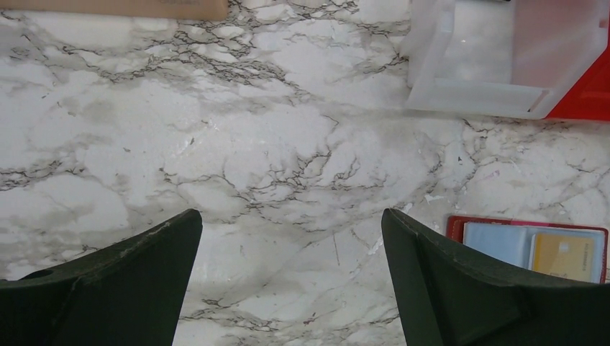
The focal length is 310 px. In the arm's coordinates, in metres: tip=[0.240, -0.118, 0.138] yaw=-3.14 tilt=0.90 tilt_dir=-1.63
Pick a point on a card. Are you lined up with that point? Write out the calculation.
Card: pixel (562, 252)
Spot straight below the gripper: (287, 202)
Offset right in the image ≈ 0.251 m
Offset up in the image ≈ -0.047 m
Image right, in the arm's axes = (cos(yaw), sin(yaw)) = (cos(-3.14), sin(-3.14)) = (-1.000, -0.002)
Image up, in the arm's axes = (-sin(yaw), cos(yaw)) = (0.002, -1.000)
Move = offset right · image right + offset up · image up = 0.251 · (-1.000, -0.002) + (-0.047) · (0.002, -1.000) = (-0.251, 0.046) m
Target = tip + move = (0.240, -0.118) + (-0.251, 0.046) = (-0.011, -0.072) m
Length of the move = √((-0.251)² + 0.046²) = 0.255 m
Lined up (within 0.02 m)? 0.255 ≥ 0.02, so no
